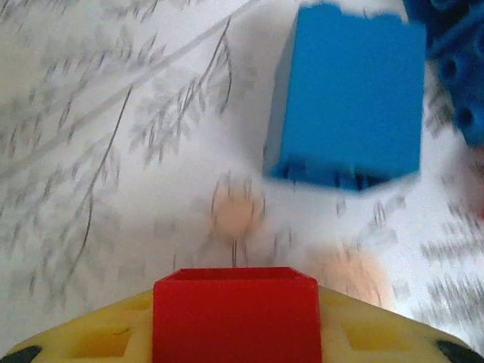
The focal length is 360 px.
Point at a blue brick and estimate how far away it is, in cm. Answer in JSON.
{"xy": [346, 122], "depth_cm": 7.9}
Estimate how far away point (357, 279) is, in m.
0.10
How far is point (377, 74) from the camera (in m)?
0.08
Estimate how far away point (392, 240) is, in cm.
10.6
